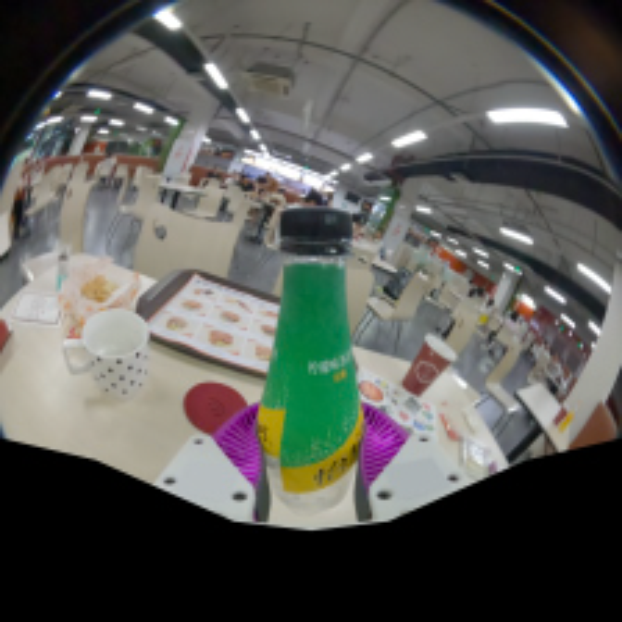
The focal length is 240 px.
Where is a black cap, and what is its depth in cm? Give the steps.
Pixel: (315, 231)
Endpoints: (315, 206), (315, 254)
Span in the image = 254 - 206 = 48 px
Real span ~ 1.7 cm
Depth = focal length * real span / span in the image = 240 * 1.7 / 48 = 8.5 cm
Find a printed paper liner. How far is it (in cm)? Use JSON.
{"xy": [217, 317], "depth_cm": 45.1}
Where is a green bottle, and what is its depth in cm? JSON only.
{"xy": [315, 356], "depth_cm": 9.0}
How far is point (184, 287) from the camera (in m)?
0.492
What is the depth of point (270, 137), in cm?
547.0
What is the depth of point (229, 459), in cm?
7.7
